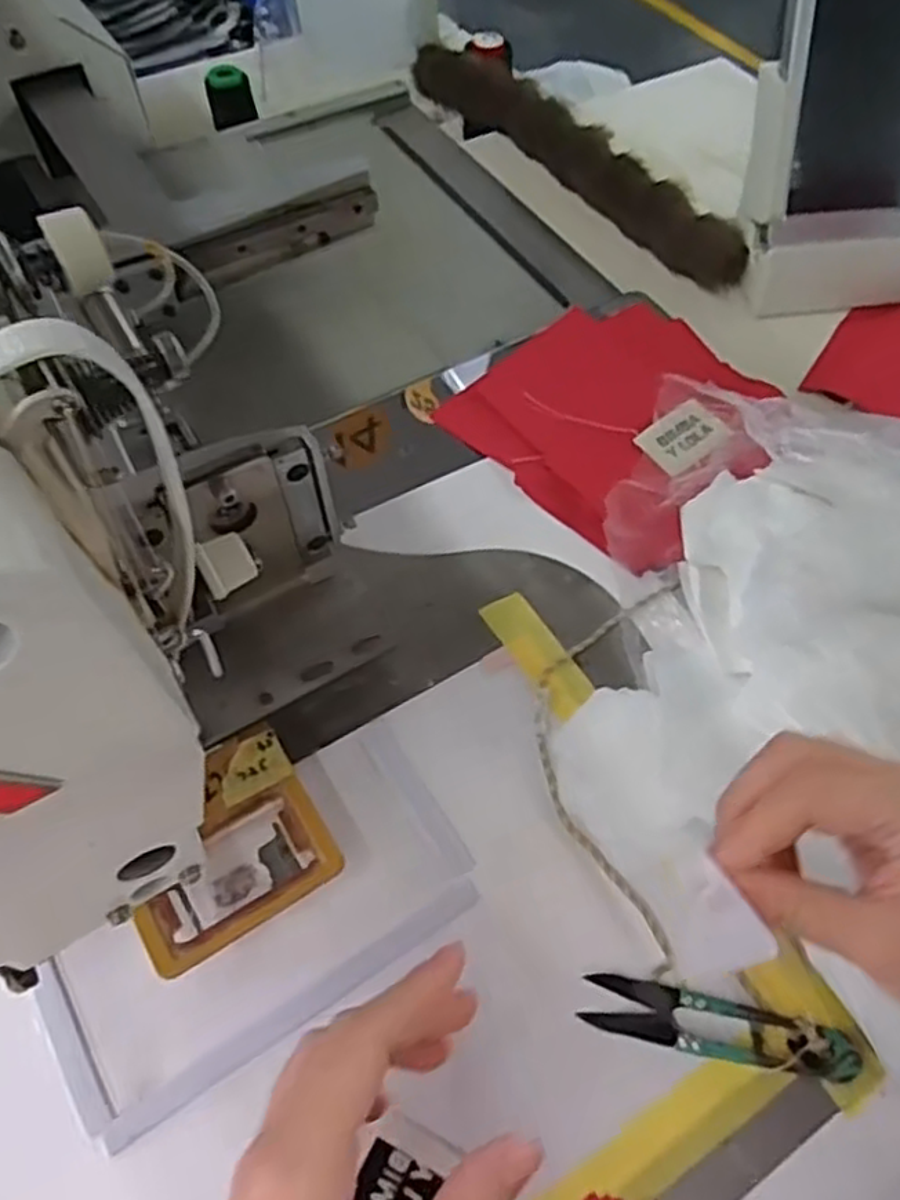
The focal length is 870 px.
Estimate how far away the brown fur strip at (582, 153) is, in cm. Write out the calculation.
Edge pixels: (420, 47), (743, 275)
True size ≈ 31.5 cm
Size in the image = √((743 − 420)² + (275 − 47)²) = 395 px
Depth = focal length × true size ÷ size in the image = 870 × 31.5 ÷ 395 = 69.4 cm
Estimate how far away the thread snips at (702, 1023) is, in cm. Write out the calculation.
Edge pixels: (588, 982), (861, 1055)
True size ≈ 11.1 cm
Size in the image = √((861 − 588)² + (1055 − 982)²) = 283 px
Depth = focal length × true size ÷ size in the image = 870 × 11.1 ÷ 283 = 34.1 cm
